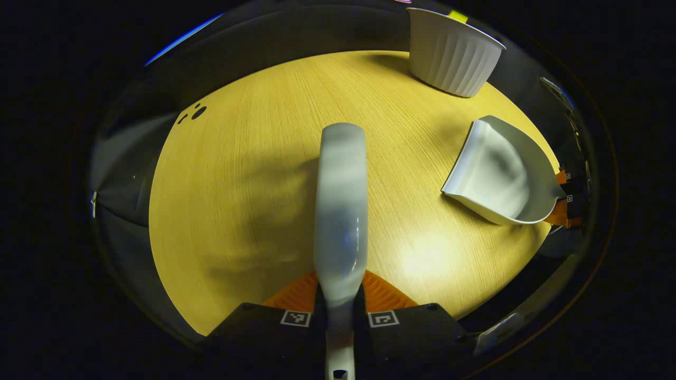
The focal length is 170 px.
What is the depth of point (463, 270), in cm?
12.0
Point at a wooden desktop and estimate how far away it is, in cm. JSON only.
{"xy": [237, 200], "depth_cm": 15.9}
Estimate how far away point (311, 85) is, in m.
0.207
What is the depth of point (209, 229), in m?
0.151
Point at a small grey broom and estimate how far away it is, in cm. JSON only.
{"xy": [341, 211], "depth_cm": 10.0}
